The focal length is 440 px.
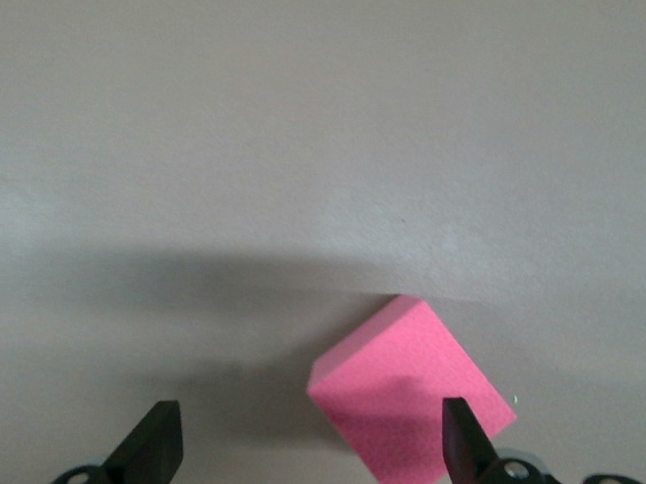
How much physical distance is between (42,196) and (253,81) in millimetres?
126

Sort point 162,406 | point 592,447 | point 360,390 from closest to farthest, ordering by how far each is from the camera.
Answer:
point 162,406, point 360,390, point 592,447

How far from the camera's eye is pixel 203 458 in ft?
0.749

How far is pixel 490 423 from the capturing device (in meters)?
0.168

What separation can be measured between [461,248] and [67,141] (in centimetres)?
21.6

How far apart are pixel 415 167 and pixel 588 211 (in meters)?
0.095

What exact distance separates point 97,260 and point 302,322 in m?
0.112

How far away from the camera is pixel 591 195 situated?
229 millimetres

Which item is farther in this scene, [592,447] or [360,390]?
[592,447]

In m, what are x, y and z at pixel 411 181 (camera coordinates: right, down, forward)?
(0.047, -0.032, 0.232)

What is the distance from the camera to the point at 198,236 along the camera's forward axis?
0.768 feet

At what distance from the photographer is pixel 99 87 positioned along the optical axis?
24.0cm

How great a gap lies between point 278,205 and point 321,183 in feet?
0.082

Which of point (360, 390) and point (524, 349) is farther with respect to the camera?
point (524, 349)

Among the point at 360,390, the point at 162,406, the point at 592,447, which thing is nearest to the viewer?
the point at 162,406

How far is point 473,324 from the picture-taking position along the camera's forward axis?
22.7cm

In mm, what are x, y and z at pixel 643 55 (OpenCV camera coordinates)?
(175, -102, 232)

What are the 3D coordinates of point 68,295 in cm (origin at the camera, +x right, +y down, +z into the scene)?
(-13.2, 2.8, 23.5)

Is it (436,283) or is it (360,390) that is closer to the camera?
(360,390)

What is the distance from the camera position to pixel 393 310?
201mm

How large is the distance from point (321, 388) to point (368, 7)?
197 millimetres

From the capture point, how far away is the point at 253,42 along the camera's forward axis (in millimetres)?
239

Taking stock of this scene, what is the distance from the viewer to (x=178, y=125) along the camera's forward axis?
23.8cm
